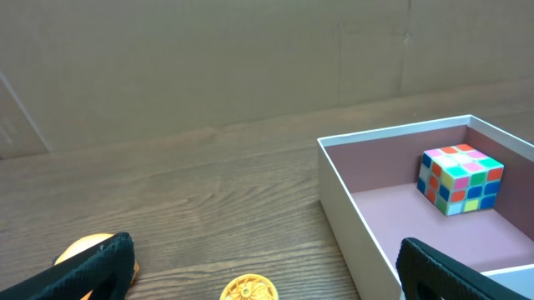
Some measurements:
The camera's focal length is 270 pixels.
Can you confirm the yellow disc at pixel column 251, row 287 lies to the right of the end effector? Nope
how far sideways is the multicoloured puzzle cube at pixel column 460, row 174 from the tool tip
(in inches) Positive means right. 8.0
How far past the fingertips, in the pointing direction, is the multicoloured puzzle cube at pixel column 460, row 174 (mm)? 172
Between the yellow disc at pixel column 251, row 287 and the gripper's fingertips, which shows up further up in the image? The gripper's fingertips
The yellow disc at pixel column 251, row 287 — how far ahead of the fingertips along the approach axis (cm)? 9.1
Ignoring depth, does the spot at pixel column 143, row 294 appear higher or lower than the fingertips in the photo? Lower
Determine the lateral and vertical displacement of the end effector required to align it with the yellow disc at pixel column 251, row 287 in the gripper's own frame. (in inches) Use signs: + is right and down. -0.5, 5.6
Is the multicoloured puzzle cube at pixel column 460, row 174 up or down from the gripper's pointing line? down
